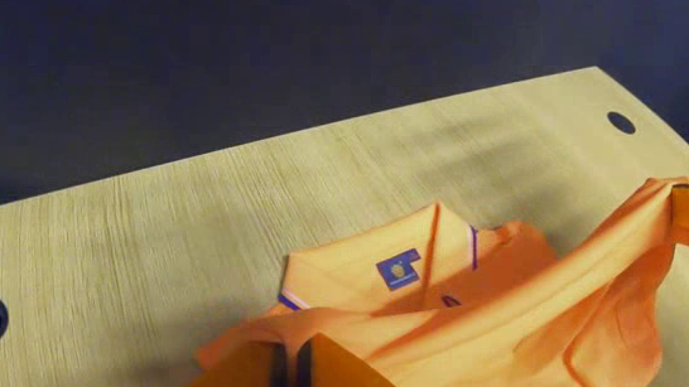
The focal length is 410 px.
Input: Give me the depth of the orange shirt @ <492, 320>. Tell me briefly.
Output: It's roughly 190 mm from the lens.
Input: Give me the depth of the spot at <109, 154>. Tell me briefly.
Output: It's roughly 327 mm from the lens.
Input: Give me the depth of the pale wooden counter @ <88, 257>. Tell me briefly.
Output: It's roughly 302 mm from the lens.
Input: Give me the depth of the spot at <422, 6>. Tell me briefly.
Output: It's roughly 336 mm from the lens.
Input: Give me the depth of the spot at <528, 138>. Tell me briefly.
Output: It's roughly 476 mm from the lens.
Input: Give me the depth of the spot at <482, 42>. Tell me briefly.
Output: It's roughly 423 mm from the lens.
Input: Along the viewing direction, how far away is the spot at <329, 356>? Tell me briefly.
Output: I'd say 128 mm.
